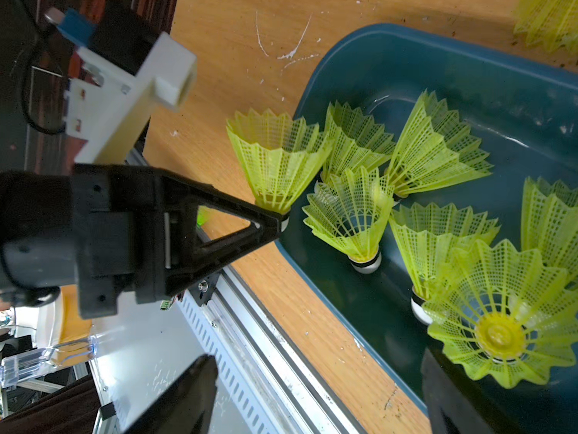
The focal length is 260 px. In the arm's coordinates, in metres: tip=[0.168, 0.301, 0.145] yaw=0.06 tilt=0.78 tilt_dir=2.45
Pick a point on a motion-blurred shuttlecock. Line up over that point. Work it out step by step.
Motion-blurred shuttlecock: pixel (508, 328)
Going straight down, the gripper lands at: (408, 299)
Error right in the picture ~ 0.059 m
Error up in the picture ~ -0.006 m
Picture right, in the arm's axes = (cos(yaw), sin(yaw)) = (cos(0.06), sin(0.06)) = (0.998, 0.060)
Picture up, in the arm's axes = (-sin(yaw), cos(yaw)) = (-0.060, 0.998)
Move = error right * picture right + error up * picture up = 0.059 * (0.998, 0.060) + (-0.006) * (-0.060, 0.998) = (0.059, -0.002) m
Target = tip + move = (0.168, 0.301) + (0.059, -0.002) = (0.227, 0.299) m
Distance to move = sqrt(0.059**2 + (-0.002)**2) = 0.059 m
Already lined up (within 0.02 m)? 0.059 >= 0.02, so no
